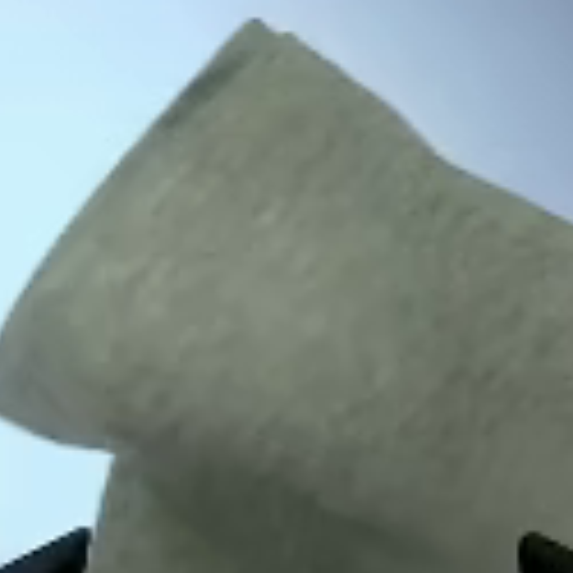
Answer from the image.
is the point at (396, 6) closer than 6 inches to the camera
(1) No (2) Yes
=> 1
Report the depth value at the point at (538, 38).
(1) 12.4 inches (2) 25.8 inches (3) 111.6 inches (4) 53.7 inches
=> 1
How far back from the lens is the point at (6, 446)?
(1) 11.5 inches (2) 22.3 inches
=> 1
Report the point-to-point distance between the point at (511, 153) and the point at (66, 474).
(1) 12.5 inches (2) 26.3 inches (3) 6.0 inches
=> 3
